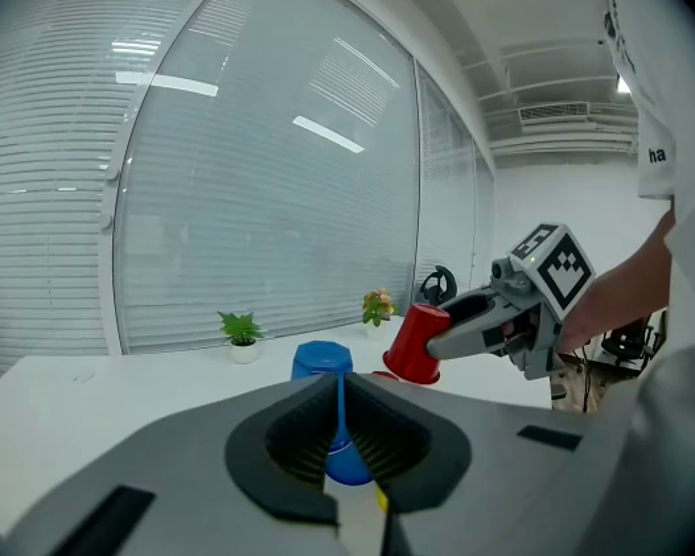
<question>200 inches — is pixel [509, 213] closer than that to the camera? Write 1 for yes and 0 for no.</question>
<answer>1</answer>
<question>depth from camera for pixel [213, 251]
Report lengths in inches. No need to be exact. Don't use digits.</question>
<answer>sixteen inches</answer>
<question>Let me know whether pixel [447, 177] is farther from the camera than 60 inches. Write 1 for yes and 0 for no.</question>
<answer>0</answer>
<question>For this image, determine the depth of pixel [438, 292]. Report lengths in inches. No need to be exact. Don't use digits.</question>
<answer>thirty-eight inches</answer>
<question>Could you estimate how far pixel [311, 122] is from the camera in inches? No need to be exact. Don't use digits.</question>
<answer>twenty inches</answer>
